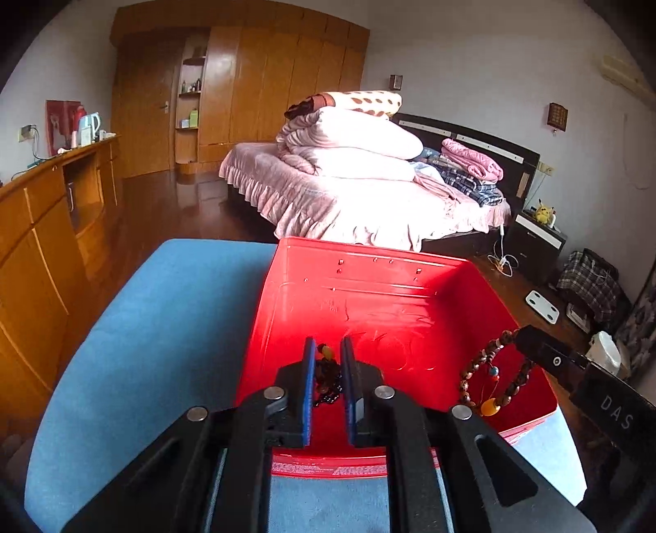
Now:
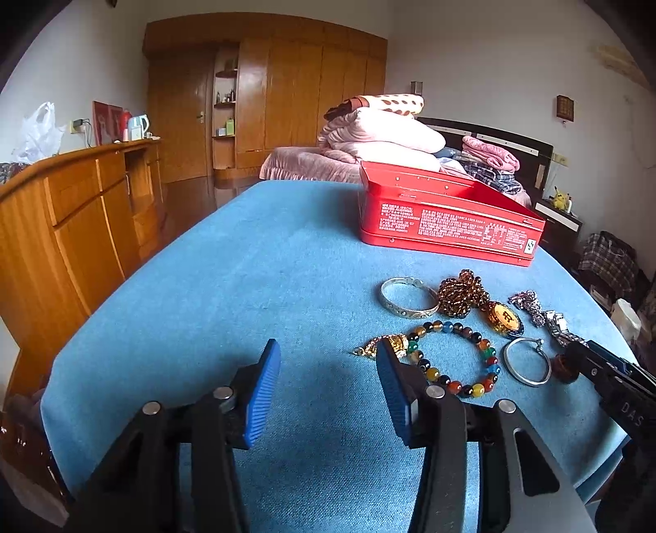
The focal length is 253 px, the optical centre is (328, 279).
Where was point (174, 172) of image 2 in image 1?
[134, 166]
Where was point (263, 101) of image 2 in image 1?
[229, 92]
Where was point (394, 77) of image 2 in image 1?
[373, 69]
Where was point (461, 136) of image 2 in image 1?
[441, 137]
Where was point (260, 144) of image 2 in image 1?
[224, 137]
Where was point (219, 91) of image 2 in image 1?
[185, 80]
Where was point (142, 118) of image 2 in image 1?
[94, 116]
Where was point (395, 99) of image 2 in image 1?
[367, 97]
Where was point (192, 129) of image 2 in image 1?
[156, 120]
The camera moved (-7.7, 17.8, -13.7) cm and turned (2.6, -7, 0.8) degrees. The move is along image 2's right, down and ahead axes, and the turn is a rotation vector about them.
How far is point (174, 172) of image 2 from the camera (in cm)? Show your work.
Match in image 1: (134, 166)
Lens distortion: too large to triangulate
Depth ≈ 298.8 cm
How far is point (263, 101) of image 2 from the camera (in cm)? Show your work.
Match in image 1: (229, 92)
Lens distortion: too large to triangulate
Depth ≈ 263.1 cm
